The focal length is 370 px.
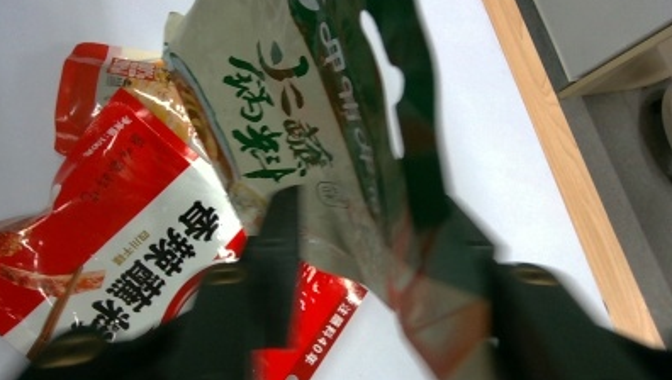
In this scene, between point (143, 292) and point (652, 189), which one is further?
point (652, 189)

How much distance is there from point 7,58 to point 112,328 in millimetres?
199

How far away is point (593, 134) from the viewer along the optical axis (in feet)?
4.70

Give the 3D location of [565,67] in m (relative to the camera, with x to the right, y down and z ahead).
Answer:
(0.847, -0.454, 1.372)

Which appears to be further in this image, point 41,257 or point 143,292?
point 143,292

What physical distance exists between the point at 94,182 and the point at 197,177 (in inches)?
2.48

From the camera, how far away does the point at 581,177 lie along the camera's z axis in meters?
0.44

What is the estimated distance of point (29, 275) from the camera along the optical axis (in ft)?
0.66

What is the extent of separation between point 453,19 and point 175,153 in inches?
13.30

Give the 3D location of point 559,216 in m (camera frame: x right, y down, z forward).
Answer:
(0.231, 0.027, 0.385)

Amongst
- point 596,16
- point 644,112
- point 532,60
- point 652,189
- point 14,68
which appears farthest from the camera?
point 644,112

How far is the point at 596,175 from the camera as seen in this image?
4.491ft

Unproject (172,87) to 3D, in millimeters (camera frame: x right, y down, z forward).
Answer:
(-118, -74, 262)

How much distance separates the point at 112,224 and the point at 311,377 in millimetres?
167

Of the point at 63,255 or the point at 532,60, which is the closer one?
the point at 63,255

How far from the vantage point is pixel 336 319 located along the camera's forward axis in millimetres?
256

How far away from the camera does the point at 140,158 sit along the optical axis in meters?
0.24

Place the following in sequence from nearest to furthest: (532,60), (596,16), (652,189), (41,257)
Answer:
(41,257), (532,60), (596,16), (652,189)

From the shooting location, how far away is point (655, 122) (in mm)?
1580

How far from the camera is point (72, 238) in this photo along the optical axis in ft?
0.69

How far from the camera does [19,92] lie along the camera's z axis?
0.799ft

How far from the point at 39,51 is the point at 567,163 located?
1.719ft

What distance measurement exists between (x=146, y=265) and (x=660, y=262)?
171.4 cm
